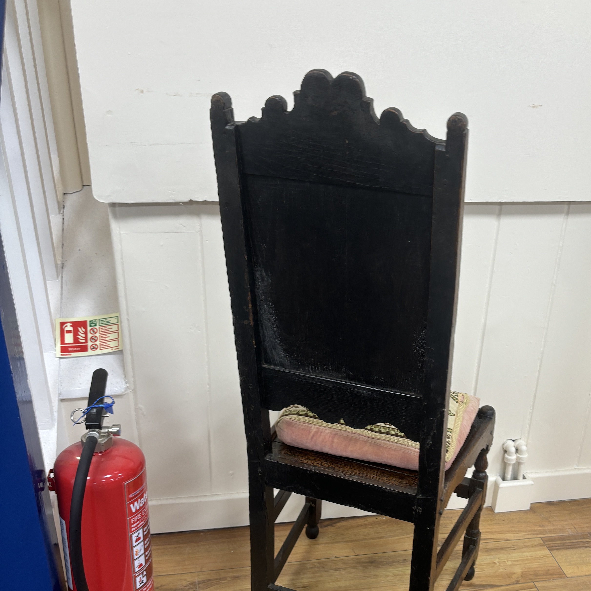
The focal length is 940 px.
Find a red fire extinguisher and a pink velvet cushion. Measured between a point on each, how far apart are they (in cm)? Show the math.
Red fire extinguisher: at (106, 540), depth ≈ 181.7 cm
Pink velvet cushion: at (373, 435), depth ≈ 181.4 cm
Difference across the image ≈ 55.6 cm
Depth difference = 181.7 − 181.4 = 0.3 cm
Straight-line distance = √(difference across the image² + depth difference²) = √(55.6² + 0.3²) = 55.6 cm
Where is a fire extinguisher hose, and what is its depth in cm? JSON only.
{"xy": [79, 554], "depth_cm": 177.2}
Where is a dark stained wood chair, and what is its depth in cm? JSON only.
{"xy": [347, 326], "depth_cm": 163.7}
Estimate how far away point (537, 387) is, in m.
2.396
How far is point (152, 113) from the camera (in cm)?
191.4
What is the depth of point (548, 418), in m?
2.444
